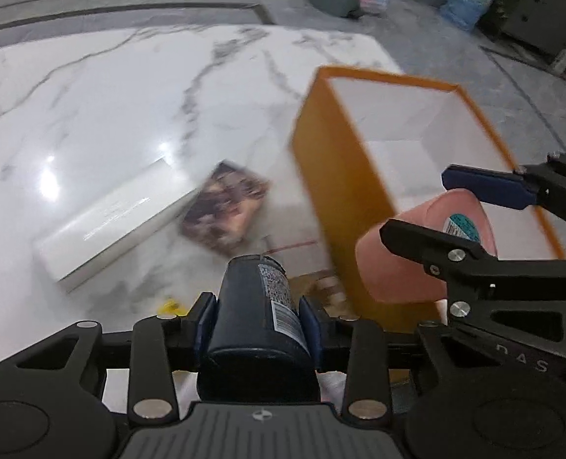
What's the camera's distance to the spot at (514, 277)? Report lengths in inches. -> 4.3
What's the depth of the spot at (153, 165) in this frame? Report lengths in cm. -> 33.5
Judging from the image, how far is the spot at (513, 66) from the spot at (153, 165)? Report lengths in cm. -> 275.5
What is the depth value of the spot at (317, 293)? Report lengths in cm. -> 32.2
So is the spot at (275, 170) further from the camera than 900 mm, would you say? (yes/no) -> No.
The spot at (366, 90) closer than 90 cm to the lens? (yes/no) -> Yes.
